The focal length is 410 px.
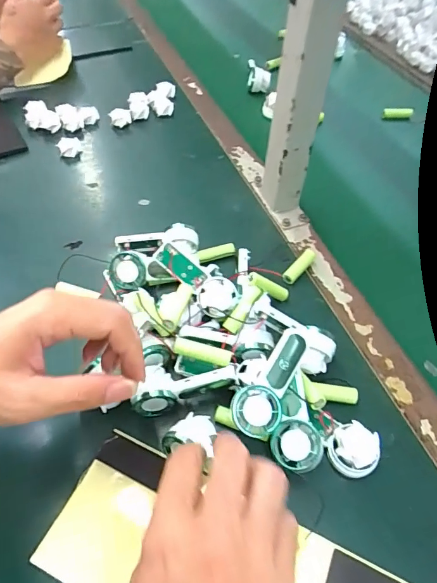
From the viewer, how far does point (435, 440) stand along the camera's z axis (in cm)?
37.3

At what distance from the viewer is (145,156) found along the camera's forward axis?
0.64m

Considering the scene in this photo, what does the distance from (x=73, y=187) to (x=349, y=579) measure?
551 millimetres

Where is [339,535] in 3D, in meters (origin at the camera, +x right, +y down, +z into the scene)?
(0.095, 0.193, 0.324)

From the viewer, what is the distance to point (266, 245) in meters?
0.50

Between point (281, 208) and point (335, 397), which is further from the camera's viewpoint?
point (281, 208)

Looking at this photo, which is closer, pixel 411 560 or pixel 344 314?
pixel 411 560

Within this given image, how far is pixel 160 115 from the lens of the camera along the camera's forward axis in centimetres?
70.1

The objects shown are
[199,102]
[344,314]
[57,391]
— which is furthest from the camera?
[199,102]

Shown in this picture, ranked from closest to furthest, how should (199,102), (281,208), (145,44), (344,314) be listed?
1. (344,314)
2. (281,208)
3. (199,102)
4. (145,44)

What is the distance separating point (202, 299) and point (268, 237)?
150 mm

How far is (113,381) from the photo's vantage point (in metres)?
0.27

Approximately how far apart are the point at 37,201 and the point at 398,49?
31.19 inches

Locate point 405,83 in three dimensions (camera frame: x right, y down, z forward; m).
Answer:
(0.366, -0.407, 0.802)

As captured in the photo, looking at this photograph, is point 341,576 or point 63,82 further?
point 63,82

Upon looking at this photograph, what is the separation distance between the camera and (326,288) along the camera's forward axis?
1.564 feet

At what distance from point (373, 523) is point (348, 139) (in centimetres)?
59.6

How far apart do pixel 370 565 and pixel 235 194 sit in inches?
17.53

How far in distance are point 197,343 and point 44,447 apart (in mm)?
165

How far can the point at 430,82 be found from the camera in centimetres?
80.8

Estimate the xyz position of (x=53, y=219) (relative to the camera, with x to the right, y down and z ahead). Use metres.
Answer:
(-0.223, -0.097, 0.553)

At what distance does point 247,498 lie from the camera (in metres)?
0.22

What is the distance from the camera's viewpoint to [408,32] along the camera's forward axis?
88.8 centimetres
